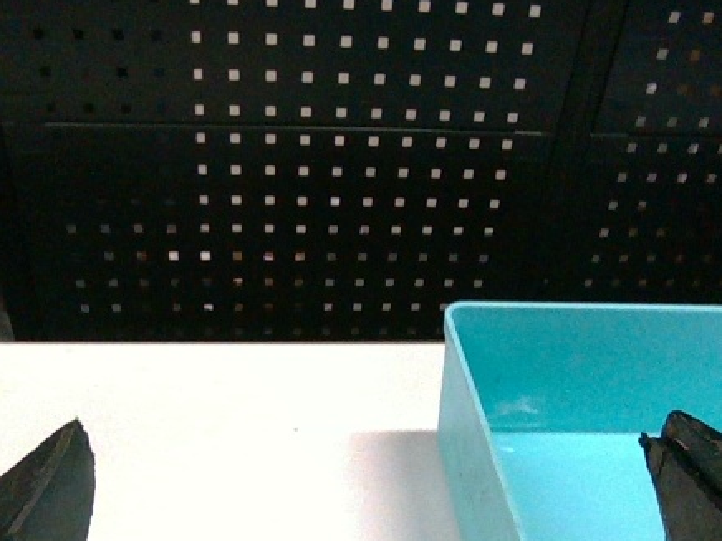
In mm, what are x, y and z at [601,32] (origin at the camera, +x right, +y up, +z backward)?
(246, 245, -713)

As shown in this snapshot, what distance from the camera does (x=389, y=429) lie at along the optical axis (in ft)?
1.463

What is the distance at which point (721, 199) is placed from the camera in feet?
2.780

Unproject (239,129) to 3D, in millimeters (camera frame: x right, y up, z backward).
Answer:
(-130, 150, -711)

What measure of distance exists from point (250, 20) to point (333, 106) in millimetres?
121

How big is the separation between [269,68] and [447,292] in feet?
1.166

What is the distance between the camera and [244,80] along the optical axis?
2.247 feet

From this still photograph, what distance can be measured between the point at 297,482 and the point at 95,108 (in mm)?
469

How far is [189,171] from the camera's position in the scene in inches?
28.60

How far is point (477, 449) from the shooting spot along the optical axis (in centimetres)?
32.4

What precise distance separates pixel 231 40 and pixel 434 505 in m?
0.487

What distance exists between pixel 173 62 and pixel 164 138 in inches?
3.17

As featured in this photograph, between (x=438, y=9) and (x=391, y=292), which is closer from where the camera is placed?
(x=438, y=9)

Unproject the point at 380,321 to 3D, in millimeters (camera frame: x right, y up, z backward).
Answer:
(23, -66, -860)

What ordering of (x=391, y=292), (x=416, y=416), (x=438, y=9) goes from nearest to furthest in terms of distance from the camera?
(x=416, y=416), (x=438, y=9), (x=391, y=292)

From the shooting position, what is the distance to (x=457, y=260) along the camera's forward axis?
2.735ft

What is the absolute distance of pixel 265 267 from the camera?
2.624ft

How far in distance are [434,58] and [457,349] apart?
0.434 metres

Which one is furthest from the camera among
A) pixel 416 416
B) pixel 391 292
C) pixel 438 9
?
pixel 391 292

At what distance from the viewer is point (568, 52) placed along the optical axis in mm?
719

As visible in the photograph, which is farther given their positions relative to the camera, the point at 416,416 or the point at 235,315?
the point at 235,315

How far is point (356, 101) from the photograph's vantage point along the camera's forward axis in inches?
28.12

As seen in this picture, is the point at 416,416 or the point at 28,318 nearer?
the point at 416,416
